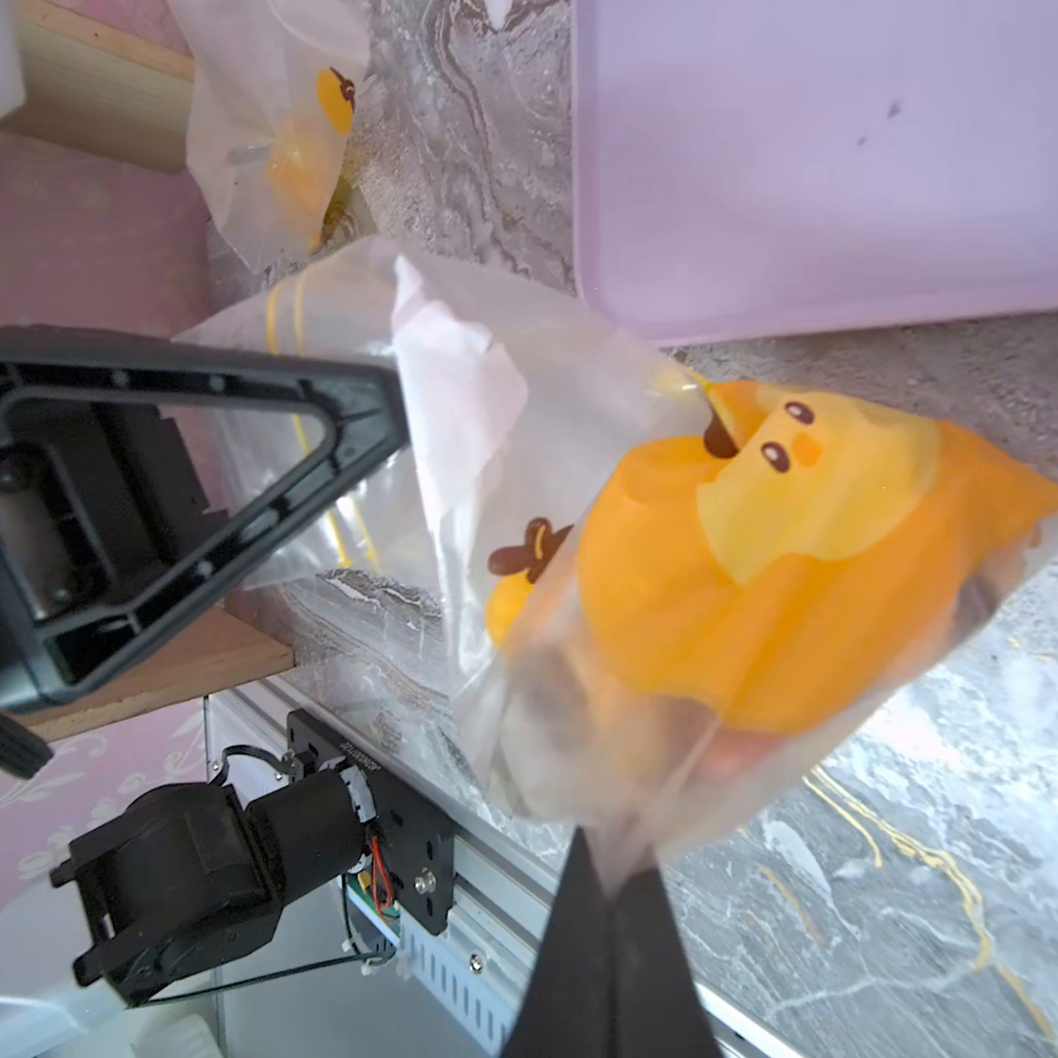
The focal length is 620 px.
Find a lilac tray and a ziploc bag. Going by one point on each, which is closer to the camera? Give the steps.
Lilac tray: pixel (870, 143), depth ≈ 18.6 cm
Ziploc bag: pixel (274, 22), depth ≈ 29.9 cm
Comparison: 18.6 < 29.9
Closer to the camera: lilac tray
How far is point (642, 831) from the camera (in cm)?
8.9
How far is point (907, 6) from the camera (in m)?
0.177
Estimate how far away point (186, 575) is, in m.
0.124
